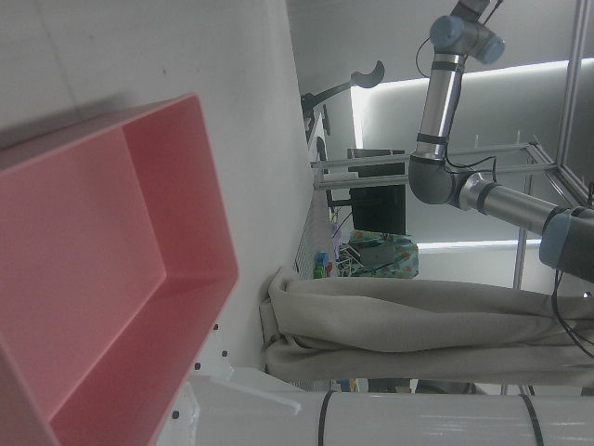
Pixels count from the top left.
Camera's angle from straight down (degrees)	78
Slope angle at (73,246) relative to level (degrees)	1
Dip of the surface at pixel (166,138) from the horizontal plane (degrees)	89
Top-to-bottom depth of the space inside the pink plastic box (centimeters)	10.0
